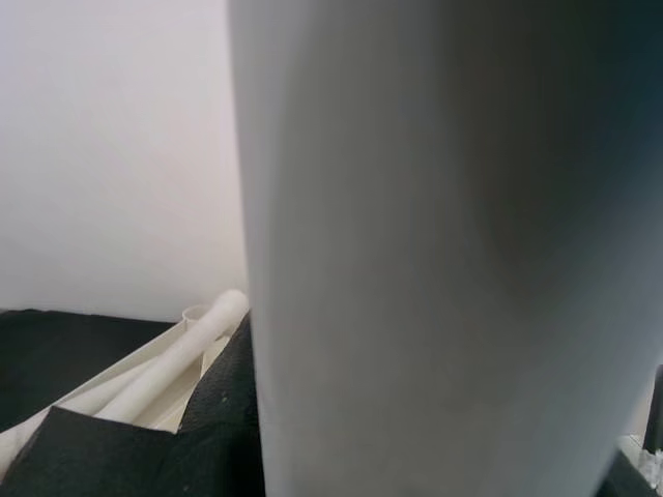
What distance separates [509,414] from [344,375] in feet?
0.080

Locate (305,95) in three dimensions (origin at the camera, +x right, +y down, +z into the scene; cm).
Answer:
(-0.8, -3.8, 10.5)

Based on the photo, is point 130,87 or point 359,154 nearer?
point 359,154

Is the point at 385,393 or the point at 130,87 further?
the point at 130,87

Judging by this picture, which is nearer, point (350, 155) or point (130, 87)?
point (350, 155)

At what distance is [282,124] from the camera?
12.0cm

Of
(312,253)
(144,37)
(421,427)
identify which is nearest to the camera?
(421,427)

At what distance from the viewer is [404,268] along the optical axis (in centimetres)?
6.5

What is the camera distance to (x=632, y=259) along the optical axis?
0.061 meters

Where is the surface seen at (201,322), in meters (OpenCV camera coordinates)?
(-0.193, 0.104, 0.613)

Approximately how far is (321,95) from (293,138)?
0.051 ft

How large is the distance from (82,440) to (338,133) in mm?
66

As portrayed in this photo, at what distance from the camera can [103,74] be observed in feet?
1.684

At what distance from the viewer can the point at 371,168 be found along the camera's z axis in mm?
73

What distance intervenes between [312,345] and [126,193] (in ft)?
2.041

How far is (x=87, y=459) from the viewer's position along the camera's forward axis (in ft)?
0.190

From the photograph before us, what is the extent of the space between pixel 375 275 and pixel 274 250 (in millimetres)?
40

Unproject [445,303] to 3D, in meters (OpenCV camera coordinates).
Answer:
(0.016, 0.008, 0.061)

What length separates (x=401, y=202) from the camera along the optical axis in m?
0.067

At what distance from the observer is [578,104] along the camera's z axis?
0.056 meters

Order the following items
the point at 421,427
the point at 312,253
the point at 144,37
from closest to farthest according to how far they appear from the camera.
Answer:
1. the point at 421,427
2. the point at 312,253
3. the point at 144,37

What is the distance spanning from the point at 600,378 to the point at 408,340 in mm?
30

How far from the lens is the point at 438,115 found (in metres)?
0.063
